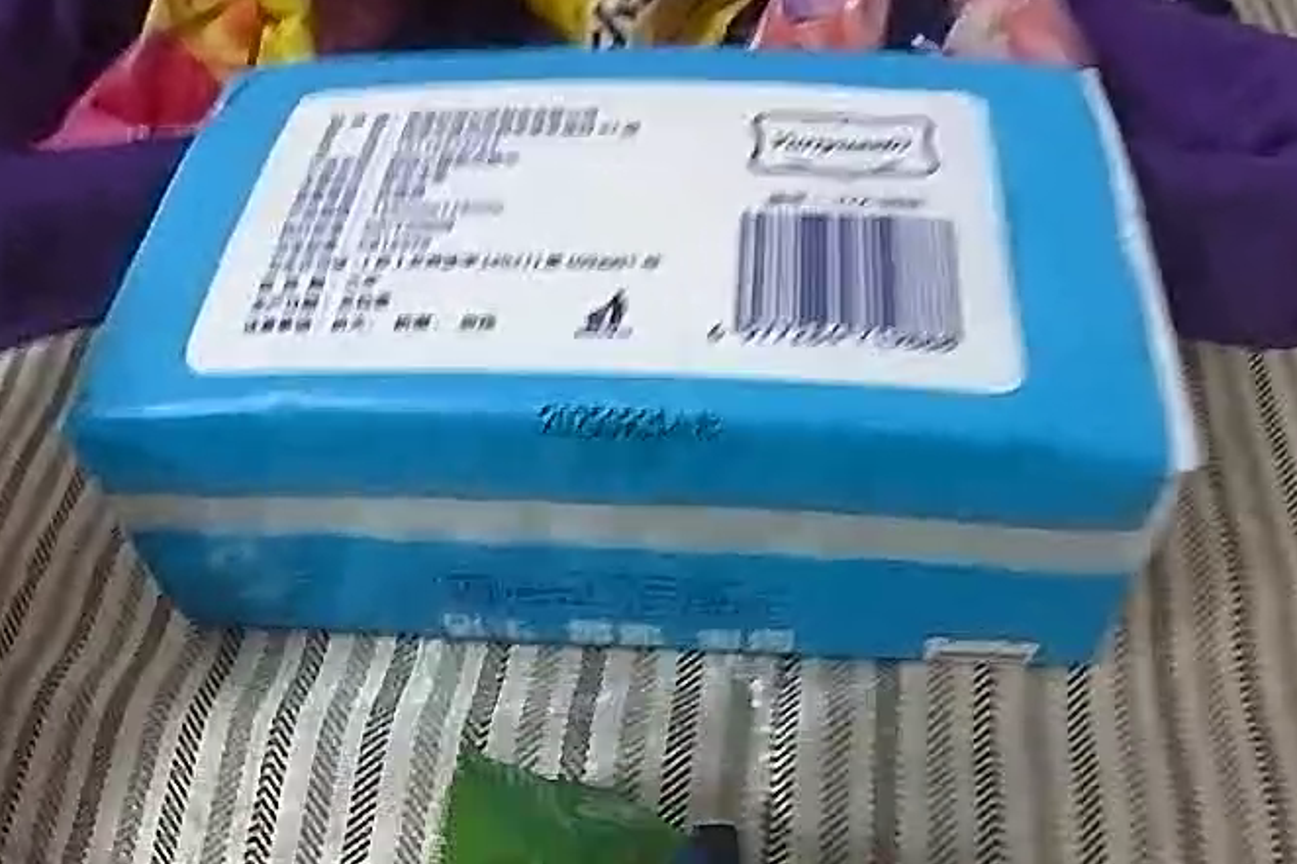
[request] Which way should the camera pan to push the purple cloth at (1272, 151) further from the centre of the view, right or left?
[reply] left
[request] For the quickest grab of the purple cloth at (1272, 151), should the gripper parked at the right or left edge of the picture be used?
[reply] right
